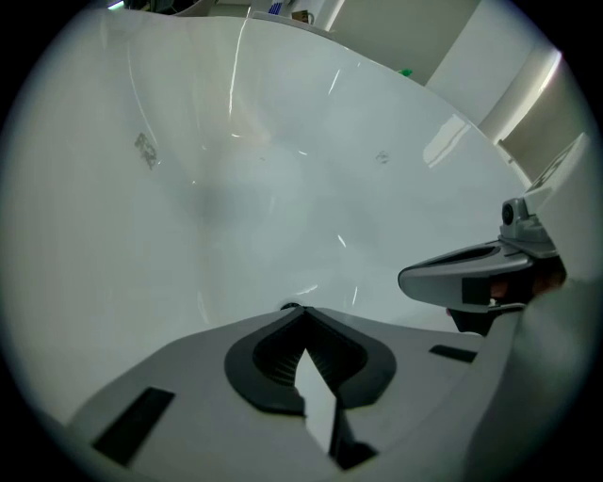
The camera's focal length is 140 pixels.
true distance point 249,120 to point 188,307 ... 66 centimeters
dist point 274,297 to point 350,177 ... 40 centimeters
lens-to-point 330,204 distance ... 44 centimeters
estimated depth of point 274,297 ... 29 centimeters
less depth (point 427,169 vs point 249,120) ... point 427,169
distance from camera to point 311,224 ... 41 centimeters
